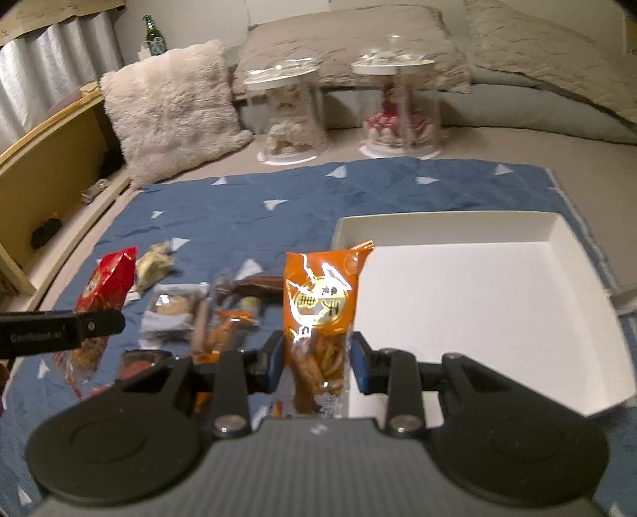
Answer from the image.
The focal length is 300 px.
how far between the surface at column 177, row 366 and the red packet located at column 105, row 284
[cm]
13.2
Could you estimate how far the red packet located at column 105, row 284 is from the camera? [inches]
6.4
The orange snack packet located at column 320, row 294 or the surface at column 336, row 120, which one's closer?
orange snack packet located at column 320, row 294
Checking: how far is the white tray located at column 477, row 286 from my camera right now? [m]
0.322
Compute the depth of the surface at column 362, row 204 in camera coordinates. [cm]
46.4
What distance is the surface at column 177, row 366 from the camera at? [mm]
81
